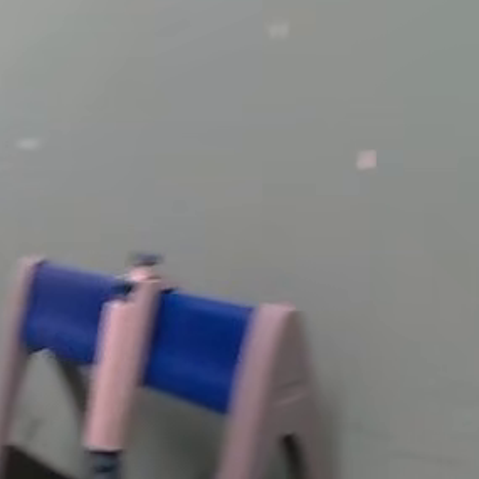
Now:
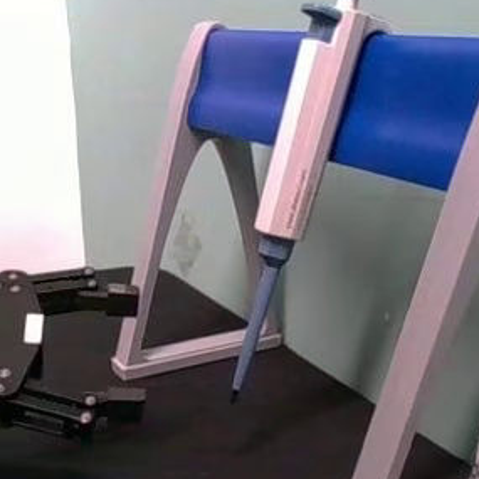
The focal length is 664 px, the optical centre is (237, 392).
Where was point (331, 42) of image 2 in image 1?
[132, 303]
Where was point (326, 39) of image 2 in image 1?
[127, 301]
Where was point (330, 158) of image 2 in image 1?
[141, 384]
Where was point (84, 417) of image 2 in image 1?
out of view
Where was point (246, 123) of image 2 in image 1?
[70, 347]
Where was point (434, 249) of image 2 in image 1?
[226, 463]
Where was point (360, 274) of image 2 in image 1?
[184, 449]
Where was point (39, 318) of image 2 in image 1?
out of view
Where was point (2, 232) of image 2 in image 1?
out of view
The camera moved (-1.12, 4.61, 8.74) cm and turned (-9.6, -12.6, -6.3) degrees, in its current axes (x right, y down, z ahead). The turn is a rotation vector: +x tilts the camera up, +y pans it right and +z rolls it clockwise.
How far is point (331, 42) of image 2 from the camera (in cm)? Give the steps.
Match in image 1: (132, 303)
Lens distortion: small
Without the rotation = (132, 303) rotated by (9.6, 12.6, 6.3) degrees = (295, 184)
Shift in y = 184 - 42 = 142 px
Pixels from centre = 184 - 392 = -208 px
Depth = (focal length × move down - pixels from centre × move ahead) / shift = (664 × 4.61 - (-208) × 8.74) / 142 = (3061.04 - (-1817.92)) / 142 = 4878.96 / 142 = 34.4 cm
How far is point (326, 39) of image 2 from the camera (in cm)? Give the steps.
Match in image 1: (127, 301)
Lens distortion: small
Without the rotation = (127, 301) rotated by (9.6, 12.6, 6.3) degrees = (290, 181)
Shift in y = 181 - 39 = 142 px
Pixels from centre = 181 - 392 = -211 px
Depth = (focal length × move down - pixels from centre × move ahead) / shift = (664 × 4.61 - (-211) × 8.74) / 142 = (3061.04 - (-1844.14)) / 142 = 4905.18 / 142 = 34.5 cm
